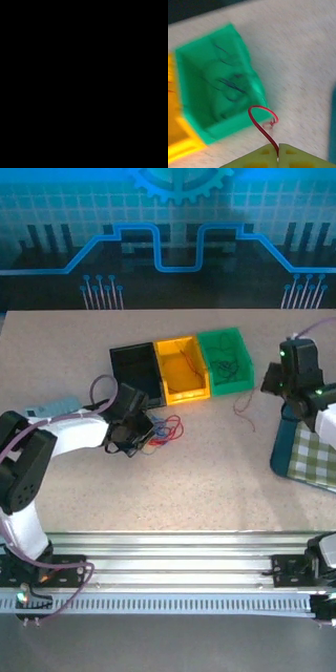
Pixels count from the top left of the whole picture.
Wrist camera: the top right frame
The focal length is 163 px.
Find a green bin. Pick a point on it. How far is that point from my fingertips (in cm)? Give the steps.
Where the fingertips would meet: at (278, 152), depth ≈ 9.3 cm
Green bin: at (217, 86), depth ≈ 33.4 cm
Ahead = object depth - fingertip depth = 33.4 - 9.3 = 24.1 cm
Right of the fingertips ≈ -12.2 cm
Down from the fingertips ≈ -4.6 cm
Distance = √(ahead² + right² + down²) = √(24.1² + (-12.2)² + (-4.6)²) = 27.4 cm
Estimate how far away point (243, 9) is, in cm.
41.7
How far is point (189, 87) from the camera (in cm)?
27.0
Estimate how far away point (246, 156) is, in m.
0.075
